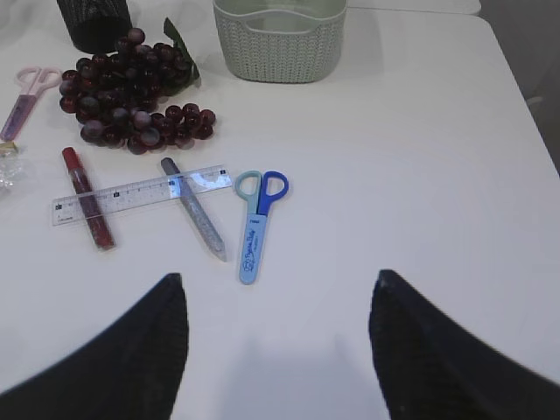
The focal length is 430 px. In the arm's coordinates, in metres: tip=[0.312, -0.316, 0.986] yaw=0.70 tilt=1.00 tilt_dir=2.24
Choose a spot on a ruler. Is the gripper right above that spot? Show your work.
Ruler: at (136, 194)
Spot straight below the gripper: (257, 400)
Gap right in the picture: about -0.113 m
Gap up in the picture: about 0.175 m
Picture right, in the arm's axes = (cos(yaw), sin(yaw)) = (cos(0.70), sin(0.70)) = (0.765, 0.644)
Picture up, in the arm's axes = (-sin(yaw), cos(yaw)) = (-0.644, 0.765)
Move = gap right * picture right + gap up * picture up = -0.113 * (0.765, 0.644) + 0.175 * (-0.644, 0.765) = (-0.199, 0.061) m
New position = tip + move = (0.312, -0.316) + (-0.199, 0.061) = (0.113, -0.255) m
Distance to move = sqrt((-0.199)^2 + 0.061^2) = 0.208 m
Lined up (within 0.02 m)? 0.208 >= 0.02, so no
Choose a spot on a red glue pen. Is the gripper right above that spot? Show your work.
Red glue pen: at (96, 220)
Spot straight below the gripper: (257, 400)
Gap right in the picture: about -0.143 m
Gap up in the picture: about 0.147 m
Picture right, in the arm's axes = (cos(yaw), sin(yaw)) = (cos(0.70), sin(0.70)) = (0.765, 0.644)
Picture up, in the arm's axes = (-sin(yaw), cos(yaw)) = (-0.644, 0.765)
Move = gap right * picture right + gap up * picture up = -0.143 * (0.765, 0.644) + 0.147 * (-0.644, 0.765) = (-0.204, 0.020) m
New position = tip + move = (0.312, -0.316) + (-0.204, 0.020) = (0.108, -0.296) m
Distance to move = sqrt((-0.204)^2 + 0.020^2) = 0.205 m
Lined up (within 0.02 m)? 0.205 >= 0.02, so no
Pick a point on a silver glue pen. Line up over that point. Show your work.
Silver glue pen: at (189, 200)
Spot straight below the gripper: (257, 400)
Gap right in the picture: about -0.065 m
Gap up in the picture: about 0.168 m
Picture right, in the arm's axes = (cos(yaw), sin(yaw)) = (cos(0.70), sin(0.70)) = (0.765, 0.644)
Picture up, in the arm's axes = (-sin(yaw), cos(yaw)) = (-0.644, 0.765)
Move = gap right * picture right + gap up * picture up = -0.065 * (0.765, 0.644) + 0.168 * (-0.644, 0.765) = (-0.158, 0.087) m
New position = tip + move = (0.312, -0.316) + (-0.158, 0.087) = (0.154, -0.229) m
Distance to move = sqrt((-0.158)^2 + 0.087^2) = 0.180 m
Lined up to begin with (within 0.02 m)? 0.180 >= 0.02, so no
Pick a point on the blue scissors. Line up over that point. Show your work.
Blue scissors: at (259, 201)
Spot straight below the gripper: (257, 400)
Gap right in the picture: about 0.000 m
Gap up in the picture: about 0.172 m
Picture right, in the arm's axes = (cos(yaw), sin(yaw)) = (cos(0.70), sin(0.70)) = (0.765, 0.644)
Picture up, in the arm's axes = (-sin(yaw), cos(yaw)) = (-0.644, 0.765)
Move = gap right * picture right + gap up * picture up = 0.000 * (0.765, 0.644) + 0.172 * (-0.644, 0.765) = (-0.111, 0.132) m
New position = tip + move = (0.312, -0.316) + (-0.111, 0.132) = (0.201, -0.184) m
Distance to move = sqrt((-0.111)^2 + 0.132^2) = 0.172 m
Lined up to begin with (within 0.02 m)? 0.172 >= 0.02, so no
